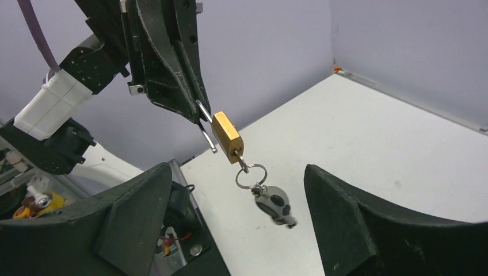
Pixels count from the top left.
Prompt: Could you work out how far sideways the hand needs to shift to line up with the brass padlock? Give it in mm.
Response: 12 mm to the left.

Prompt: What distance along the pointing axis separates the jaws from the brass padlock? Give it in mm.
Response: Approximately 42 mm.

